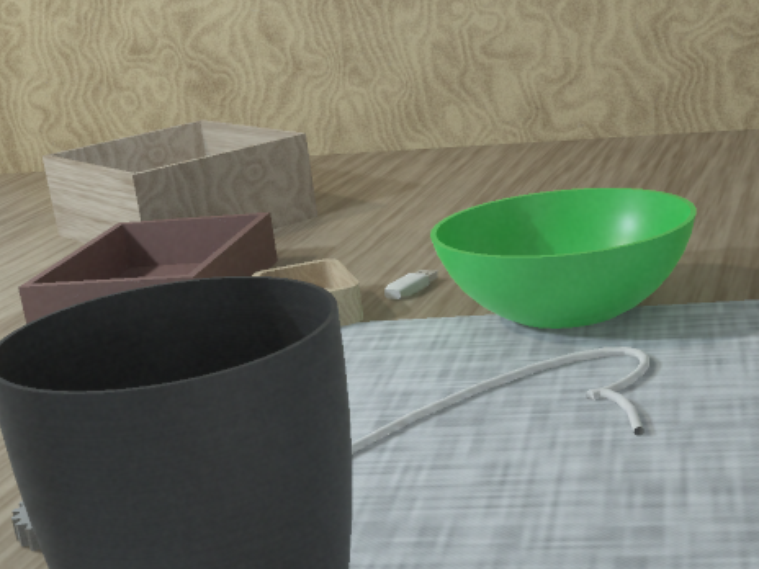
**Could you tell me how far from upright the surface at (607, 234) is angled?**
~33 degrees

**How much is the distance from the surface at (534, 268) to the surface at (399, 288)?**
~14.0cm

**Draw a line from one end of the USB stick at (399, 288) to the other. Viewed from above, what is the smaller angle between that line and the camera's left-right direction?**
~56 degrees

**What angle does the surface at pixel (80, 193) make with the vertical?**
~0 degrees

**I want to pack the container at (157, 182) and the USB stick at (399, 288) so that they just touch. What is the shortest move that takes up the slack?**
~20.3cm

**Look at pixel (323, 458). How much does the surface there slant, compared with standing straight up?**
~5 degrees

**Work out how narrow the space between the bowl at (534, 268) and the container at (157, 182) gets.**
~25.3cm

